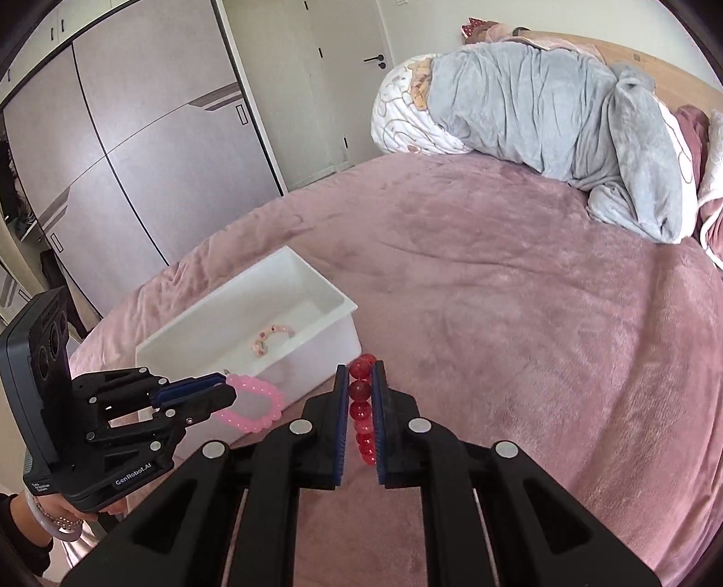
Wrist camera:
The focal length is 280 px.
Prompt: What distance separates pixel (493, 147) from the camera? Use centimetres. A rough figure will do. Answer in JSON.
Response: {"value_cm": 71}

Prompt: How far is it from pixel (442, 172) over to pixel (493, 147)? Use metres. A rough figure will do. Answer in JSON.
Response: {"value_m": 0.20}

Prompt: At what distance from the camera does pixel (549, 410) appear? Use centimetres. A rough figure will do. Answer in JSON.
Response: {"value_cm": 23}

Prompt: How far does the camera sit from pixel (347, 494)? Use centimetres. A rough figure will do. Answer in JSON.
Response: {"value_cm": 23}

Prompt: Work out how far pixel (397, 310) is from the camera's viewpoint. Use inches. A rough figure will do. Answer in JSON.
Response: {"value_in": 16}

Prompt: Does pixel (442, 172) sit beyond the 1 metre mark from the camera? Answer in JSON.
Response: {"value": false}

